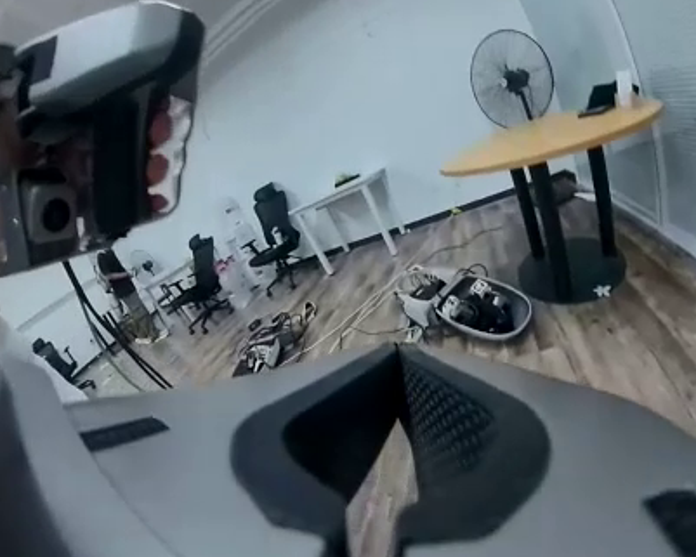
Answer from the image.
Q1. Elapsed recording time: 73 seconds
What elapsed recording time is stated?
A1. The stated elapsed recording time is 73 seconds.

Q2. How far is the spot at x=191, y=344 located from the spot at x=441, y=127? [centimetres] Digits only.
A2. 337

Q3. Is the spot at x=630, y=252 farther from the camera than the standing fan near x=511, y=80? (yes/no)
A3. No

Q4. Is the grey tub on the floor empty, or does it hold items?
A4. The grey tub holds a number of items.

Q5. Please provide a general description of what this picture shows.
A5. The picture shows a tilted, wide-angle view of an office-like room with tables, black chairs, a fan and equipment on a wood-patterned floor, with parts of a grey and black device in the foreground.

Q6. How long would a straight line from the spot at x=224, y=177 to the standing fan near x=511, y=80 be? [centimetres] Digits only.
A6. 344

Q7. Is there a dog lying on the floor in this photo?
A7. No, there is no dog visible in the photo.

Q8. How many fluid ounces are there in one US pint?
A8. 16 US fluid ounces

